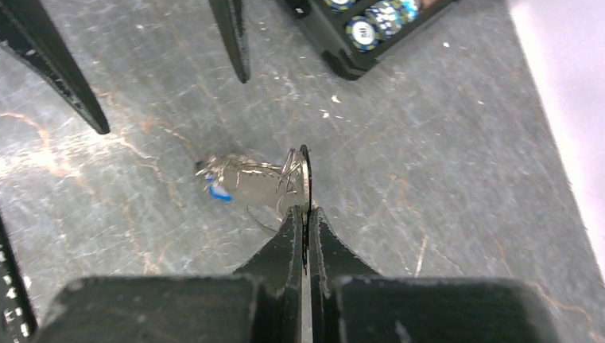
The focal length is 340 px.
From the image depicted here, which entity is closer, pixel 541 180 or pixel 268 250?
pixel 268 250

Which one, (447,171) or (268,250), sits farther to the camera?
(447,171)

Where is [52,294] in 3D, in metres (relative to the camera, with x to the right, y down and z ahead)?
(-0.223, 0.110, 0.308)

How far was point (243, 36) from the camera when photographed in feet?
0.567

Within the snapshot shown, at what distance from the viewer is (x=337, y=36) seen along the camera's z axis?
0.367 metres

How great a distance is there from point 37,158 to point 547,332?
0.393m

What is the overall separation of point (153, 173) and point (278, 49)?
19.8cm

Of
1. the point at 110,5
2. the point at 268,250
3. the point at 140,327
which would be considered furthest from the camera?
the point at 110,5

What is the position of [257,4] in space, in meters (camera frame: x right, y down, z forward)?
(-0.053, -0.196, 0.405)

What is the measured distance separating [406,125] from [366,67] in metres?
0.113

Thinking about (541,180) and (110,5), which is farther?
(541,180)

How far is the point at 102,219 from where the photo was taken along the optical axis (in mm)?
329

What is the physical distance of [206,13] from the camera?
0.385m

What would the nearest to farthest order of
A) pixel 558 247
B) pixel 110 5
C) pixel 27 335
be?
pixel 27 335 → pixel 110 5 → pixel 558 247

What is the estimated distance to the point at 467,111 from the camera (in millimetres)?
485

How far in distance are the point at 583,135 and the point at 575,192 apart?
9.0 centimetres

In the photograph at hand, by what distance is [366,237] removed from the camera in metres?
0.411

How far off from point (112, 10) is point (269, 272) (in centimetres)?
38.3

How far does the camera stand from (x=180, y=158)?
0.357 m

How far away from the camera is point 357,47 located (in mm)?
380

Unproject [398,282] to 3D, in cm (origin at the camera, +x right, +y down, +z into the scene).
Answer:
(0.9, 1.1, 3.3)

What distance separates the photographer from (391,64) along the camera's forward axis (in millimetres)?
454

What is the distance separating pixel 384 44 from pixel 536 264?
0.388m
